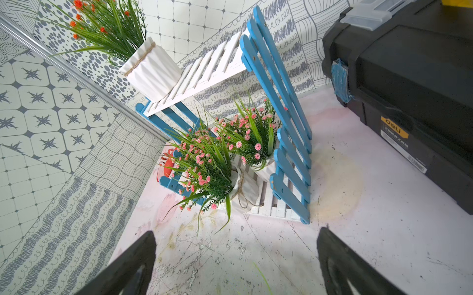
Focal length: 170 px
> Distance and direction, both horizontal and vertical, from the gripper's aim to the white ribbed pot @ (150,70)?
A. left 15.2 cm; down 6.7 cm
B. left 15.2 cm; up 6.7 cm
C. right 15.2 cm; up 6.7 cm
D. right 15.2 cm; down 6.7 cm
B
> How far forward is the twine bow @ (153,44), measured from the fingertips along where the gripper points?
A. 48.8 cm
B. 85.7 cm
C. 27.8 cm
C
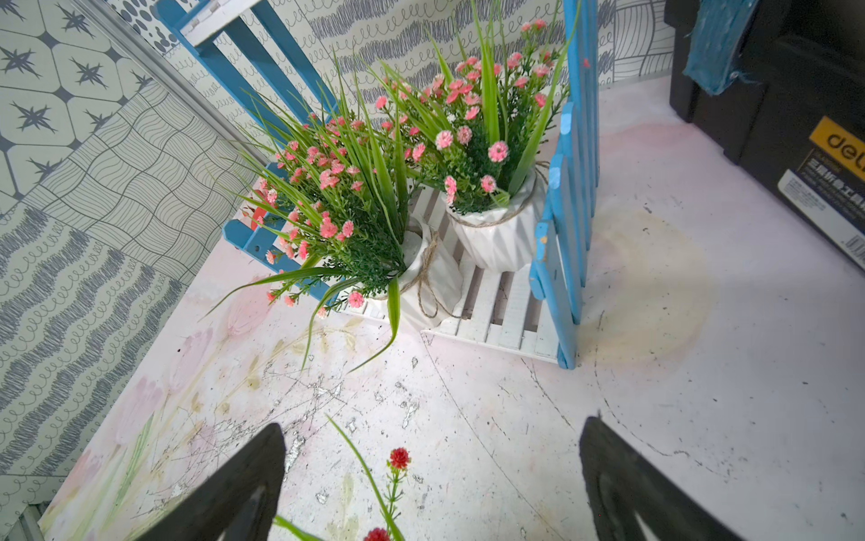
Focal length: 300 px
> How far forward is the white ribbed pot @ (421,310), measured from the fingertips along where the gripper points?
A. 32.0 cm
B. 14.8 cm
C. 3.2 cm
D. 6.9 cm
B
